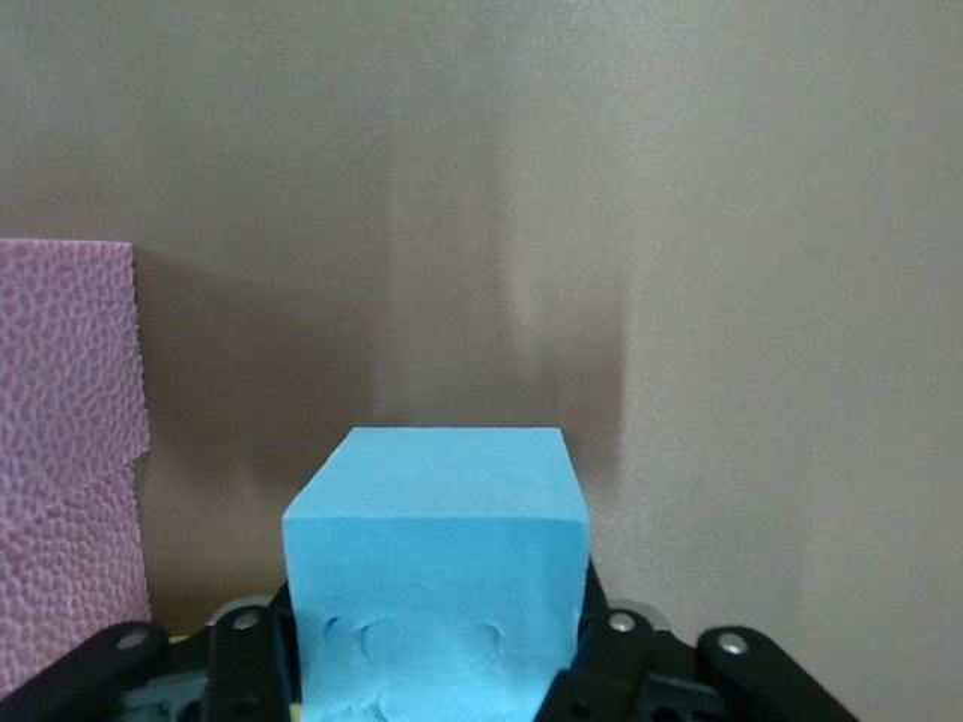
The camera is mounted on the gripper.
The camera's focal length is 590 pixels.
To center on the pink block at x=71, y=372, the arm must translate left.
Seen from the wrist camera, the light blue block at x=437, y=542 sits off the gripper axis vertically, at 33 mm up.
